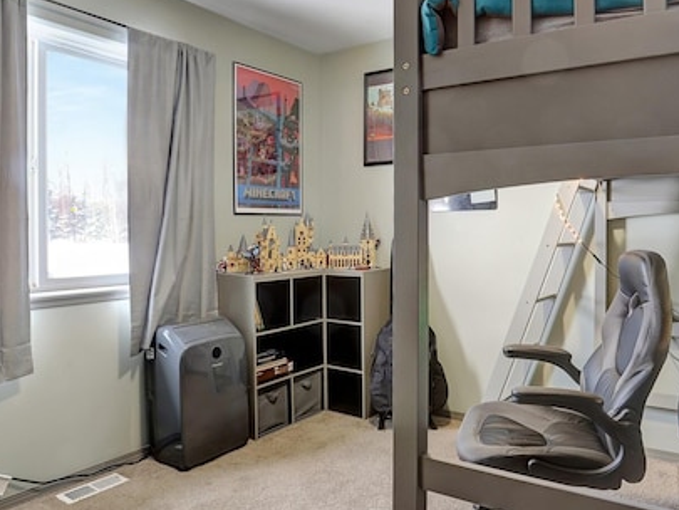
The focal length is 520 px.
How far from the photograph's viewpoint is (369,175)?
348 cm

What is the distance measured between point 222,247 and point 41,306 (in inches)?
38.6

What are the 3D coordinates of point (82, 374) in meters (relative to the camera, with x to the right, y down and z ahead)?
(-1.16, 0.54, 2.55)

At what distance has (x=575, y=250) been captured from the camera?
258 centimetres

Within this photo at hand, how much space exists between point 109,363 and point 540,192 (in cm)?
240

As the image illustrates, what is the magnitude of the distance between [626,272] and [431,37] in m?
1.30

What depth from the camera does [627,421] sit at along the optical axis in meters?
1.42

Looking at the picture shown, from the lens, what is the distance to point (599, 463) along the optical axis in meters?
1.44

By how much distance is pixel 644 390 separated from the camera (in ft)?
4.57

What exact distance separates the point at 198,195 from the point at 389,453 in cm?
168

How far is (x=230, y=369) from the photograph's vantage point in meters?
2.77

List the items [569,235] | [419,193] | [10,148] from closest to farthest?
1. [419,193]
2. [10,148]
3. [569,235]

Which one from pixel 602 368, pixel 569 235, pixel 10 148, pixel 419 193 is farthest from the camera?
pixel 569 235

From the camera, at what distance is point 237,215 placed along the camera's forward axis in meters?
3.19

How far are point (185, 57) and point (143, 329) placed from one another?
1.42 meters

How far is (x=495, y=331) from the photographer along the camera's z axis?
3.02 metres

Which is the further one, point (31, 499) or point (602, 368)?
point (31, 499)

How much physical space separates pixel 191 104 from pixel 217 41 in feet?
1.57

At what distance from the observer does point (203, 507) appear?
7.34ft

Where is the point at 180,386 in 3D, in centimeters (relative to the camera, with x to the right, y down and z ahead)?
(-74, 61, 258)

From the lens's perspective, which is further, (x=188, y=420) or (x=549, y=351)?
(x=188, y=420)

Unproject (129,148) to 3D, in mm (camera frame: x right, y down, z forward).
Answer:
(-999, -519, 2592)
